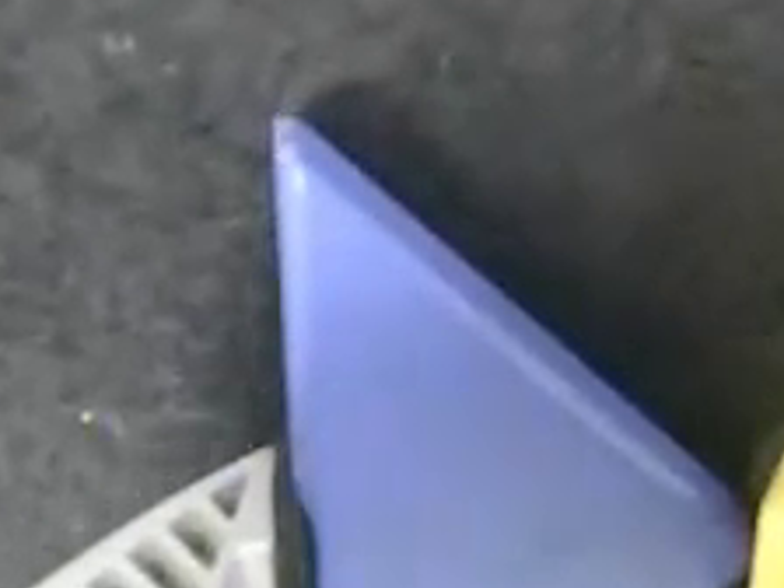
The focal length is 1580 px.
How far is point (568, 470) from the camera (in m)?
0.110
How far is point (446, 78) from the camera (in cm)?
10.4
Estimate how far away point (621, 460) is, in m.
0.110
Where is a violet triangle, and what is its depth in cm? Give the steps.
Location: (453, 453)
Edge pixels: (303, 516), (726, 493)
Size in the image = √((726 - 303)² + (516 - 493)²) = 424 px
Actual size ≈ 3.0 cm
Distance from the camera = focal length × actual size / size in the image = 1580 × 3.0 / 424 = 11.2 cm
